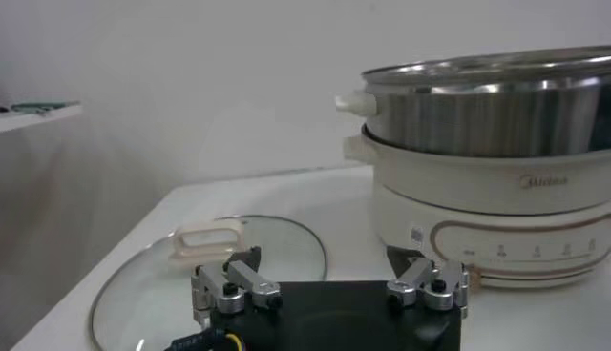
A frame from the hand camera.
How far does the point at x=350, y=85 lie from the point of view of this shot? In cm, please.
66.1 cm.

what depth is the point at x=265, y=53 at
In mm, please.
641 mm.

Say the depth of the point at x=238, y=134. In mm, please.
701 mm.

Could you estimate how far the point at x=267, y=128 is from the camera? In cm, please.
69.5 cm.

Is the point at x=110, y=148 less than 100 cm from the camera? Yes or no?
Yes.

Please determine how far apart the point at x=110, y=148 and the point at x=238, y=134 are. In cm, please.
29.9 cm.

